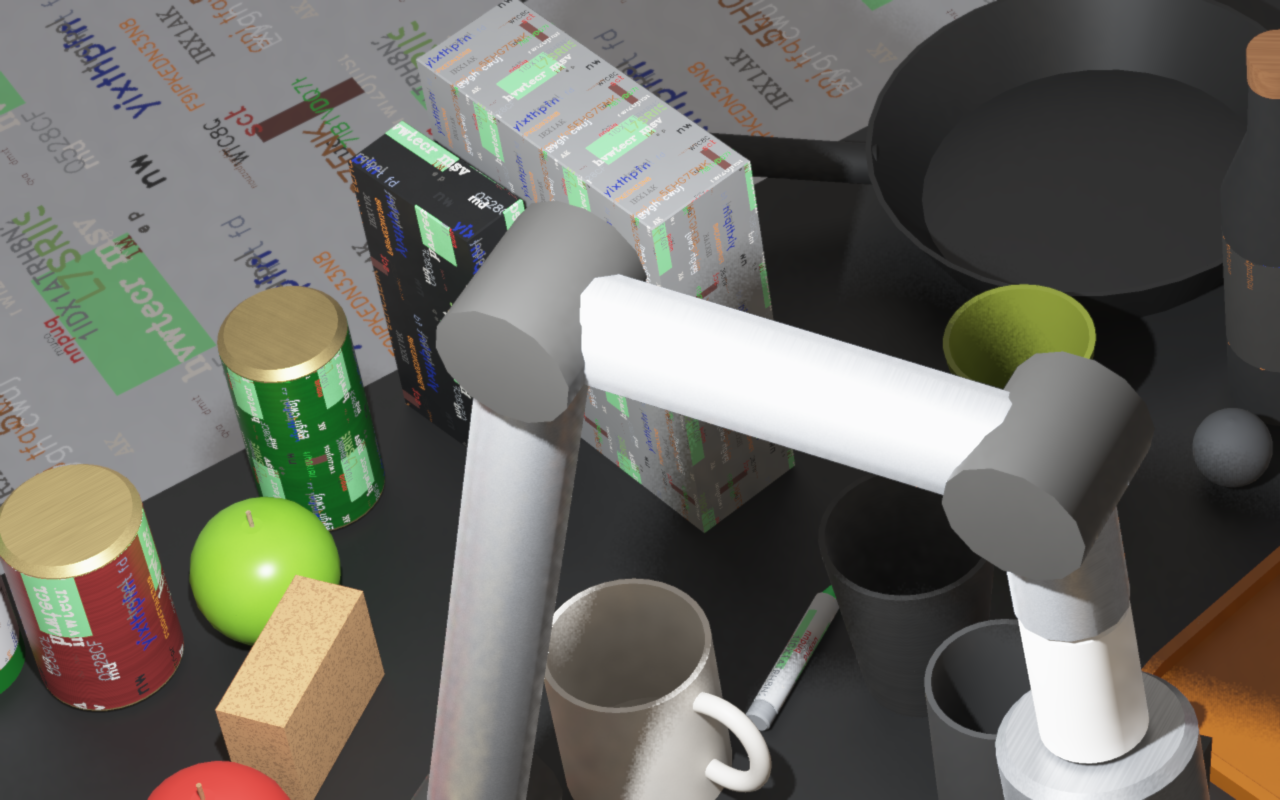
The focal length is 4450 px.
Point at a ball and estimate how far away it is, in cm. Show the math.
Location: (1232, 447)
Opposite edges: (1232, 408), (1232, 486)
Apparent size = 486 - 408 = 78 px
Physical size ~ 3.9 cm
Depth = focal length * physical size / apparent size = 4450 * 3.9 / 78 = 222.5 cm
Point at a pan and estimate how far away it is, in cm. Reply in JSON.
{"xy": [1055, 148], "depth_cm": 240.5}
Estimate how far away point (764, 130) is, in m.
3.678
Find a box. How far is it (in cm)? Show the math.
Location: (302, 686)
Opposite edges: (256, 769), (357, 590)
Apparent size = sqrt((357 - 256)**2 + (769 - 590)**2) = 206 px
Physical size ~ 9.9 cm
Depth = focal length * physical size / apparent size = 4450 * 9.9 / 206 = 213.9 cm
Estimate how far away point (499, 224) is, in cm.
217.2
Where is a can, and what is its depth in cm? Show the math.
Location: (302, 403)
Opposite edges: (271, 289), (331, 529)
Apparent size = sqrt((331 - 271)**2 + (529 - 289)**2) = 247 px
Physical size ~ 13.2 cm
Depth = focal length * physical size / apparent size = 4450 * 13.2 / 247 = 237.8 cm
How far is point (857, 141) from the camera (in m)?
2.434
